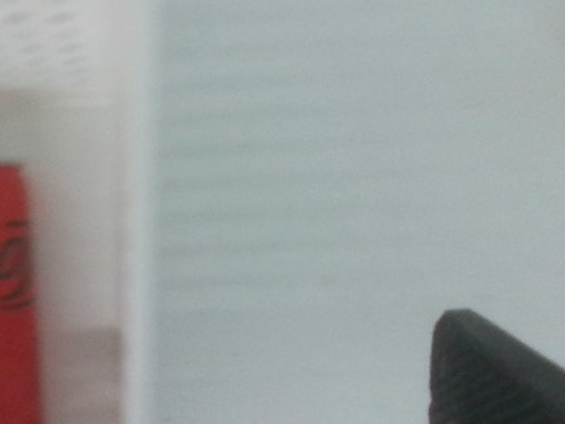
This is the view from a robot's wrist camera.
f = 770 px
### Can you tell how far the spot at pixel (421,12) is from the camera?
It's 38.8 centimetres away.

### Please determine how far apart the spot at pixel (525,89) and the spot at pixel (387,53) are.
That's roughly 6.9 centimetres.

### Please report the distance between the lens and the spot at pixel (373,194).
Looks like 37.7 centimetres.

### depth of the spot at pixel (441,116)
38.5 centimetres or so.

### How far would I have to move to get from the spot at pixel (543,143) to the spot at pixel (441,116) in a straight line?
Roughly 5.0 centimetres.

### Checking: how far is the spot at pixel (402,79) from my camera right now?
38.4 centimetres or so.

